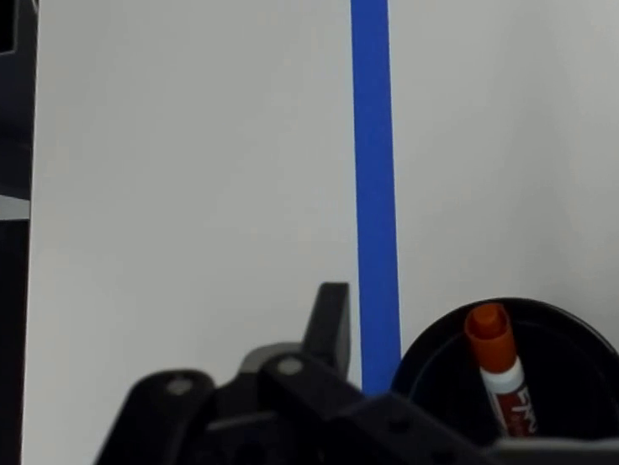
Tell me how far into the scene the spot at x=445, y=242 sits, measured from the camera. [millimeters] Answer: It's about 348 millimeters away.
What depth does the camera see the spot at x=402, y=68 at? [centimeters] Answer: Roughly 37.1 centimeters.
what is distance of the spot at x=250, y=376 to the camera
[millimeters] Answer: It's roughly 121 millimeters from the lens.
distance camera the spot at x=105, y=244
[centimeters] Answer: Roughly 44.0 centimeters.
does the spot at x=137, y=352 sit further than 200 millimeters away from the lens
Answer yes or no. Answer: yes
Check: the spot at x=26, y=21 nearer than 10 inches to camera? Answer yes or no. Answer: no
